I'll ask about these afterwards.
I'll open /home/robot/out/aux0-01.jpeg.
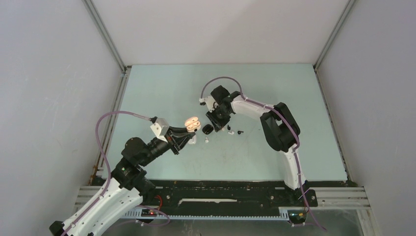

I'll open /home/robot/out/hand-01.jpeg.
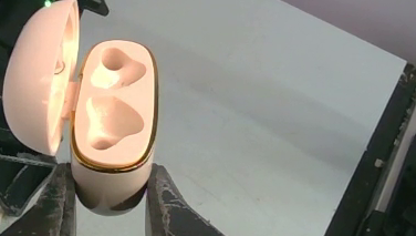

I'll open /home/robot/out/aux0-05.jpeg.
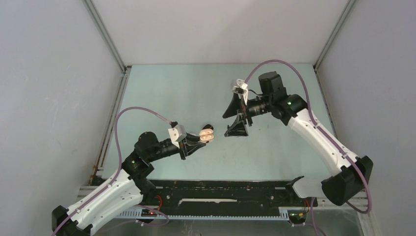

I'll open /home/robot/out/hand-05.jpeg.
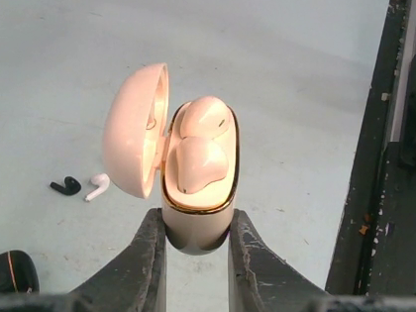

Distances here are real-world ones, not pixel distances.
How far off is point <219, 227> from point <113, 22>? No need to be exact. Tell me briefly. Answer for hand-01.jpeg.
I get 33 centimeters.
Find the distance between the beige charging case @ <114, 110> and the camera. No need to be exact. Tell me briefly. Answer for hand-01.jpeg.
Looks like 13 centimeters.
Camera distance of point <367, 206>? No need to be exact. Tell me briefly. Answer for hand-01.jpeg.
About 54 centimeters.
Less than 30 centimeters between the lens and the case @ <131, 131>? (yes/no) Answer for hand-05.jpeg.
Yes.
